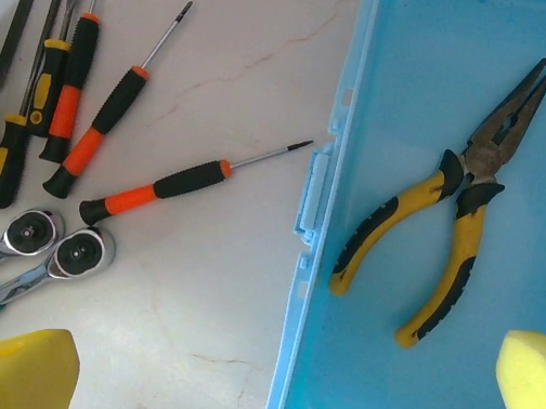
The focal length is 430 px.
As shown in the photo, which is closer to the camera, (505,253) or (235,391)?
(505,253)

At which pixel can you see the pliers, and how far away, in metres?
[465,236], 0.212 metres

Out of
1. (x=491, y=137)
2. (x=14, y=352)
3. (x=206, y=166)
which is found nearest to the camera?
(x=14, y=352)

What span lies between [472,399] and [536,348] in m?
0.167

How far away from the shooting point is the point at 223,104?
252 mm

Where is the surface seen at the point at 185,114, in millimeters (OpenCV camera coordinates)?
(-52, -55, 257)

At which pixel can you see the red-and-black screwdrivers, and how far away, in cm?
(100, 130), 25.9 cm

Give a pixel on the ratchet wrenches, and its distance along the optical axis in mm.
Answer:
(56, 249), 256 mm

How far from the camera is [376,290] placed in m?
0.230

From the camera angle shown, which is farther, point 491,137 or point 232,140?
point 232,140

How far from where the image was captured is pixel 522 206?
0.708ft

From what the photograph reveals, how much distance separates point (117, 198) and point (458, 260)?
19.3cm

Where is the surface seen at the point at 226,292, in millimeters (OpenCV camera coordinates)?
(-27, 52, 251)

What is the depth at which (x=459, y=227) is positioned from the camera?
0.214 m

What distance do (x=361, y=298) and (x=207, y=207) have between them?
103 millimetres

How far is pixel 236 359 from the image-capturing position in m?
0.250

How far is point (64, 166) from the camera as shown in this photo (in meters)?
0.260

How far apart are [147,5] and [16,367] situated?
243 mm

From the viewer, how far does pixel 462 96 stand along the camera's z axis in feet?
0.730

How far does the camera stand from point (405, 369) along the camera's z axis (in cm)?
22.7
